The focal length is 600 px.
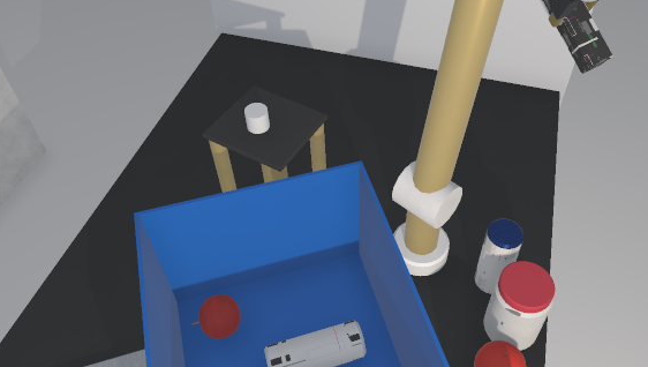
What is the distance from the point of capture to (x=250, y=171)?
111.4 cm

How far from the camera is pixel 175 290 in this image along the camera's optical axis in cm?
92.1

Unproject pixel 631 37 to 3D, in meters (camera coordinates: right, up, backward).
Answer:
(1.317, 0.626, -2.430)

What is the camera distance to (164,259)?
2.816 ft

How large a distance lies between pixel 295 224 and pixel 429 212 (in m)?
0.196

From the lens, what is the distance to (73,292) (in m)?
0.968

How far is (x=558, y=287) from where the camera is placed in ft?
5.509

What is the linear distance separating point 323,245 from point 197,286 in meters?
0.197

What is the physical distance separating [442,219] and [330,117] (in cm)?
42.4

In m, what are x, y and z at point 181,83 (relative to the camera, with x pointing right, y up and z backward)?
(-0.537, 0.381, -2.329)

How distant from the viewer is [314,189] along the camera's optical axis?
834 millimetres

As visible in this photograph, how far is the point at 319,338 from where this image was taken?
833 millimetres

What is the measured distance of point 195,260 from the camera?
34.62 inches
